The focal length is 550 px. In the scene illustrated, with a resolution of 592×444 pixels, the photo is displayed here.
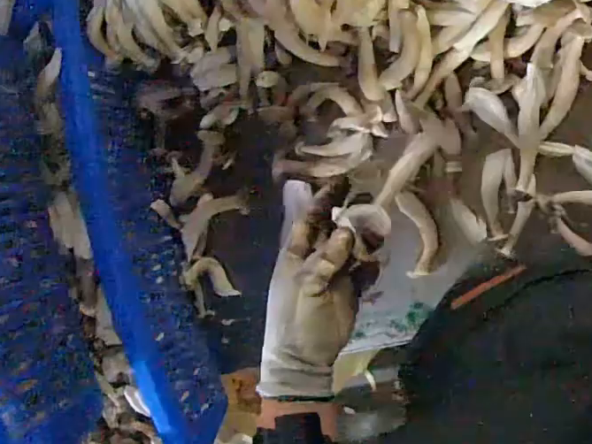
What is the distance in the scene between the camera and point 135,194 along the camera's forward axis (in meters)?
0.586

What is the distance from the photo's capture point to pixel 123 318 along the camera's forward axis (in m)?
0.525

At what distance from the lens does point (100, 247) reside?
0.530 m

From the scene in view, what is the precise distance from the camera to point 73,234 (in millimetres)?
513

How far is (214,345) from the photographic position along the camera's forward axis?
2.175 ft

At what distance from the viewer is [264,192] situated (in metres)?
0.597

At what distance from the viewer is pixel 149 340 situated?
53.9 centimetres
